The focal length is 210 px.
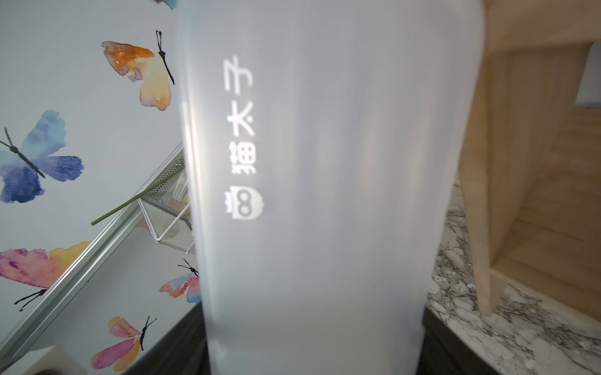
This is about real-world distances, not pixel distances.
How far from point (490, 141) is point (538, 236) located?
164 mm

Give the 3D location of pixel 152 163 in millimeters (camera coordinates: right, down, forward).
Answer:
(-289, -40, 406)

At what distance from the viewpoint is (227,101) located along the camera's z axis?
0.161ft

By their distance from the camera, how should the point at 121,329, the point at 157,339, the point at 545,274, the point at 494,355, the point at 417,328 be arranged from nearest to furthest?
the point at 417,328 < the point at 545,274 < the point at 494,355 < the point at 121,329 < the point at 157,339

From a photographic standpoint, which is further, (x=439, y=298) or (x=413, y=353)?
(x=439, y=298)

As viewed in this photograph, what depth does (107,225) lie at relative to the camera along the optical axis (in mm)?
351

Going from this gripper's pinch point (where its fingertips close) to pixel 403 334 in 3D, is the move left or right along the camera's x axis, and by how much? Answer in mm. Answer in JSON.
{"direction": "right", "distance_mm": 32}

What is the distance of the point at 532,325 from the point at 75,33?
793 mm

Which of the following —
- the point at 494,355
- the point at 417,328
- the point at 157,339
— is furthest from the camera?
the point at 157,339

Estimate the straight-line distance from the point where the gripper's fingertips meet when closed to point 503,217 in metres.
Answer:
0.186

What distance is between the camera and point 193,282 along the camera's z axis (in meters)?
0.507

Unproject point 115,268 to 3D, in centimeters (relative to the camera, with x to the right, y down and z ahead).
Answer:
(-36.1, 14.8, 40.5)

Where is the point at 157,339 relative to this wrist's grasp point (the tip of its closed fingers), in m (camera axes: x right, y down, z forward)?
(-0.333, 0.279, 0.386)

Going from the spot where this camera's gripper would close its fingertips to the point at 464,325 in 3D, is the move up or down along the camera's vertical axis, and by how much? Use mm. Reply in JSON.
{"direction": "down", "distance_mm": 161}

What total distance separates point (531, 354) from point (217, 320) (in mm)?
449

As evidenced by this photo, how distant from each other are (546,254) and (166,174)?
19.15 inches

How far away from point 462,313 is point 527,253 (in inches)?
8.74

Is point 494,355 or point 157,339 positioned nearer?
point 494,355

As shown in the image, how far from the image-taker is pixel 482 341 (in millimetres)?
321

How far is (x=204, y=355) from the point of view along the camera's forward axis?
0.223 ft

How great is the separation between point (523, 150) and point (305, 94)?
189mm

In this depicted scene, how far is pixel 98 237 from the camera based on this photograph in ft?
1.138

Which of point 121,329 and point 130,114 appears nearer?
point 130,114

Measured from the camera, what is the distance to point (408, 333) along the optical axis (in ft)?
0.223

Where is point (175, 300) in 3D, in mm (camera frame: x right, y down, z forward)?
(-296, 249, 491)

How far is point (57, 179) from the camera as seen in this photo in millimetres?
339

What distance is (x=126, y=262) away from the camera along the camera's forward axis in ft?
1.360
